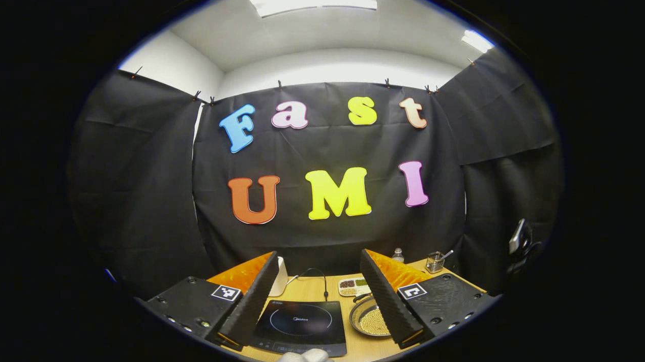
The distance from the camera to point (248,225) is 800 millimeters.
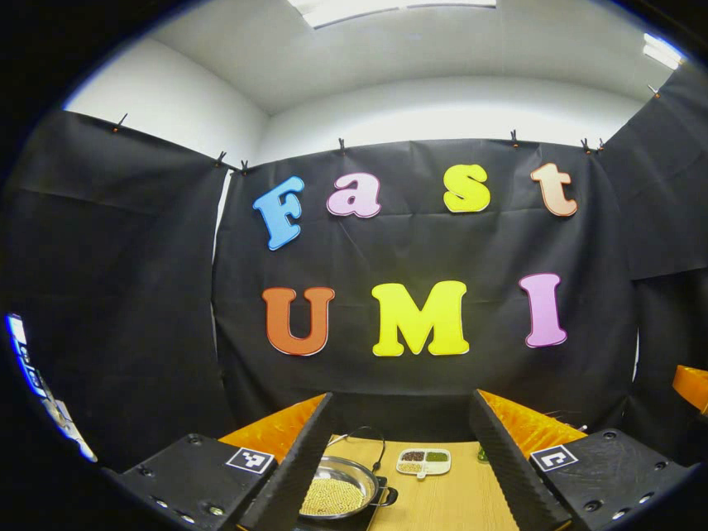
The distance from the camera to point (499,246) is 809 millimeters.
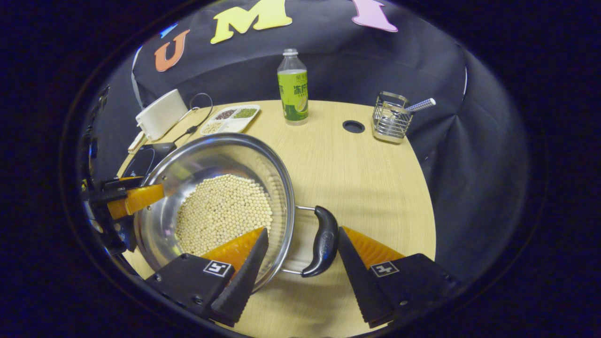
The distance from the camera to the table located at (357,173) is 246 millimeters.
